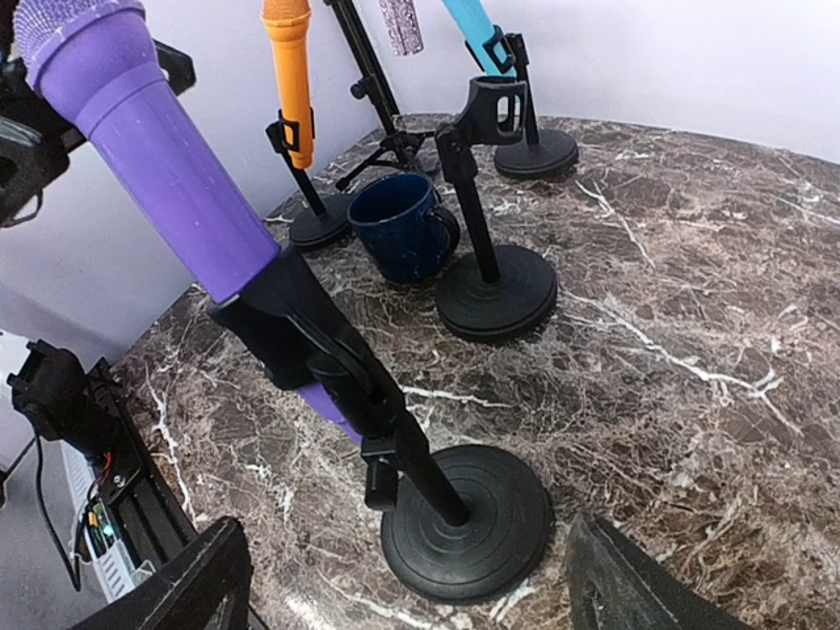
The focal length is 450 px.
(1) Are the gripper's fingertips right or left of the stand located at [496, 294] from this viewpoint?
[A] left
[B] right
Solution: A
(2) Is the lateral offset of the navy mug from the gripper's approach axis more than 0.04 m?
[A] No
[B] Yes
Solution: A
